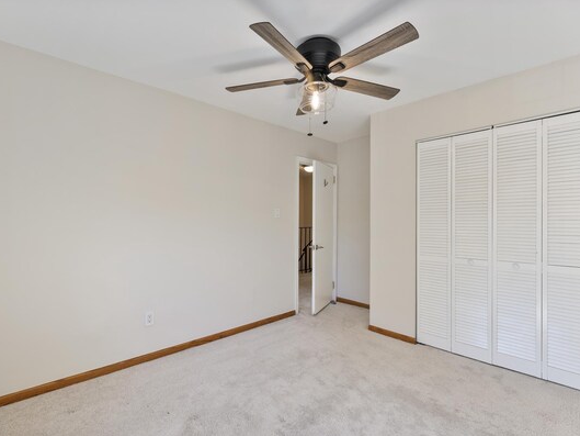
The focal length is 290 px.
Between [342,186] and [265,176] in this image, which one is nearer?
[265,176]

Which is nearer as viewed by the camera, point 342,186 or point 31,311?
point 31,311

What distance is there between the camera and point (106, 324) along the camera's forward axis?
7.39 feet

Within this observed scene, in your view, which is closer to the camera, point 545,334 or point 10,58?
point 10,58

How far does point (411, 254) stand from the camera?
3.07 metres

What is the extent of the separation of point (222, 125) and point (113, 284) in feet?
6.08

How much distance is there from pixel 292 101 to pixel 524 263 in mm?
2445

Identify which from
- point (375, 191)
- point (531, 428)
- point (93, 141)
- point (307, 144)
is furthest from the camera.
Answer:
point (307, 144)

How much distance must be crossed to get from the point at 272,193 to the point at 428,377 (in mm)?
2382

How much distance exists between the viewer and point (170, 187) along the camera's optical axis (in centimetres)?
265

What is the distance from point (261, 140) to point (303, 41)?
1.59 meters

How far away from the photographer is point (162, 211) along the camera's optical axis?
2.61 metres

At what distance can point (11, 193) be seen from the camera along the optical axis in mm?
1851

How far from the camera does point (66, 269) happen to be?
2066mm

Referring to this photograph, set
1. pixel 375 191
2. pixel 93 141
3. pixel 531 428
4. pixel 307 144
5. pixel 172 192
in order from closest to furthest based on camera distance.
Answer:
1. pixel 531 428
2. pixel 93 141
3. pixel 172 192
4. pixel 375 191
5. pixel 307 144

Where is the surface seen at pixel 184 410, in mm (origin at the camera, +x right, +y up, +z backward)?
(-698, -1264, -1853)

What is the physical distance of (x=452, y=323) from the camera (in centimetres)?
280

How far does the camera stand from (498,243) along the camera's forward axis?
2.60 m

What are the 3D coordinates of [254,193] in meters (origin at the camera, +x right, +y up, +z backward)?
(-0.42, 0.28, -3.40)

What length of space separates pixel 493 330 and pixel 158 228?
3045 mm

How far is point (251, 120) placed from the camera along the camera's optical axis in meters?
3.35

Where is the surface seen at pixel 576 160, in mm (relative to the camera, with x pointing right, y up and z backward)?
(2075, 413, -2295)

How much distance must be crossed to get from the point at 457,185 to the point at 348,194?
5.76ft
